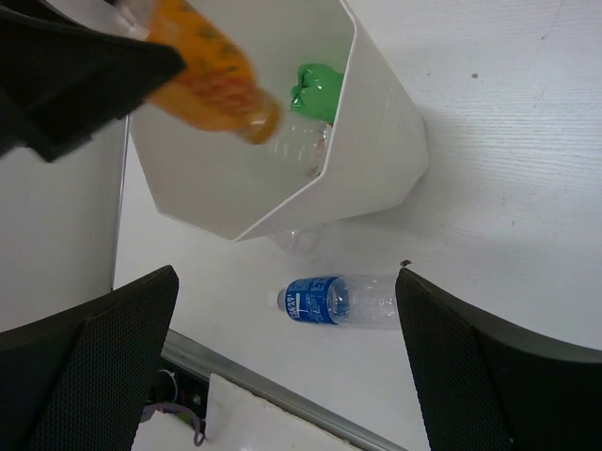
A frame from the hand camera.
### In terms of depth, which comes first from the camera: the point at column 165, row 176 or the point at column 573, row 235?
Of the point at column 573, row 235 and the point at column 165, row 176, the one nearer the lens is the point at column 165, row 176.

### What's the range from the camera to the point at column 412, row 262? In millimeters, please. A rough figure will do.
The scene depth at the point at column 412, row 262 is 476 millimeters.

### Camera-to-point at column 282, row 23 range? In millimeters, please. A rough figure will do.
By my estimate, the point at column 282, row 23 is 344 millimeters from the camera.

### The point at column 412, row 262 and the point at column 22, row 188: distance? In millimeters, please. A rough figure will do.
From the point at column 412, row 262 to the point at column 22, row 188 it is 784 millimeters.

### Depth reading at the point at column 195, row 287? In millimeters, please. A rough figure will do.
The camera sees the point at column 195, row 287 at a depth of 709 millimeters.

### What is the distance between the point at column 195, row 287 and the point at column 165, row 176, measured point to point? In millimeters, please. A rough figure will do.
From the point at column 195, row 287 to the point at column 165, row 176 it is 423 millimeters.

